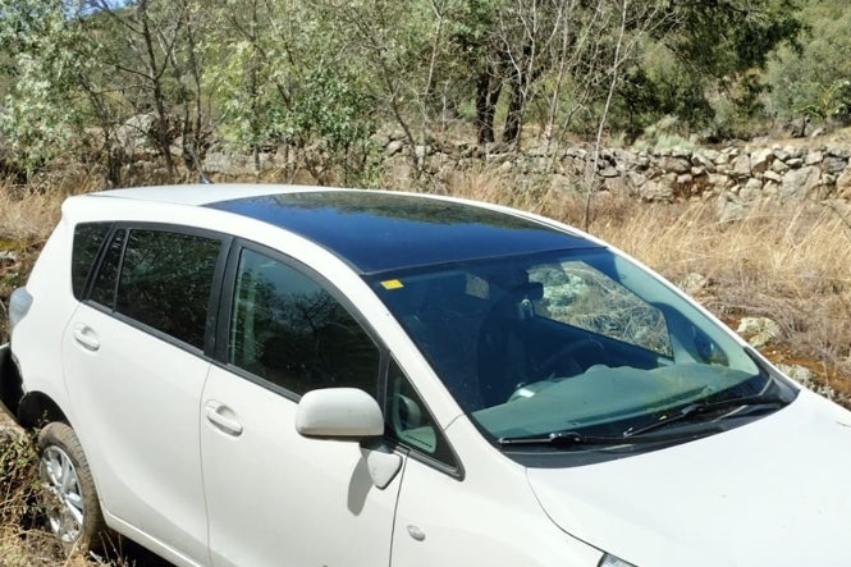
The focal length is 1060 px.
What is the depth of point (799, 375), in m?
6.119
